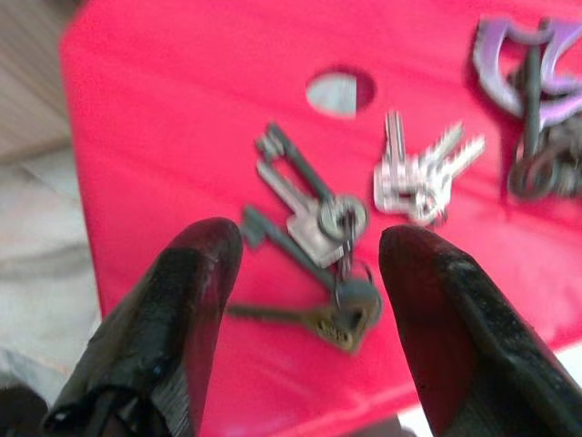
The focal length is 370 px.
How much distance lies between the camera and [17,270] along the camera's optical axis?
0.656m

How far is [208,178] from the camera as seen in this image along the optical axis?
0.516ft

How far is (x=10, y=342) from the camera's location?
611 mm

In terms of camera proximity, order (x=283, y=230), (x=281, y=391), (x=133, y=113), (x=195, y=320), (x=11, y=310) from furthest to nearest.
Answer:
(x=11, y=310) > (x=133, y=113) > (x=283, y=230) > (x=281, y=391) > (x=195, y=320)

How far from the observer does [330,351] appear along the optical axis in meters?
0.128

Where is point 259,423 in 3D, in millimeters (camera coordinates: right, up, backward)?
(-10, -71, -123)

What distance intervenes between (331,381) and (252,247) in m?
0.057

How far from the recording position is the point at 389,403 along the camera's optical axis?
121mm

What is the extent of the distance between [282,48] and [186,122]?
60mm

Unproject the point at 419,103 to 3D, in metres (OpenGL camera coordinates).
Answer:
(0.058, 0.050, -0.161)

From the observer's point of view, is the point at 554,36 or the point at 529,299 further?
the point at 554,36

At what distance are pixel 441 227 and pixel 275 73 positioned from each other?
104 mm

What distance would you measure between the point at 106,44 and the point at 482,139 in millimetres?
190

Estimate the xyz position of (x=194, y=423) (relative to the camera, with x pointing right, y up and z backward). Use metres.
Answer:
(-0.017, -0.037, -0.065)

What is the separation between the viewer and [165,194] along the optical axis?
15.6cm

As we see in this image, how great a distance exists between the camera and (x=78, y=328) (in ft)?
1.985

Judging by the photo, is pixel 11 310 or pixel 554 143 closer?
pixel 554 143

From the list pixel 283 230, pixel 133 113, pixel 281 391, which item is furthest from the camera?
pixel 133 113

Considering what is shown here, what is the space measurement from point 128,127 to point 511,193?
0.167 metres

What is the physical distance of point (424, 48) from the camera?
171mm

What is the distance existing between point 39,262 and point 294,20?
2.233 feet

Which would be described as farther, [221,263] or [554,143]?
[554,143]

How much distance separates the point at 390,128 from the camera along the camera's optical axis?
157 millimetres
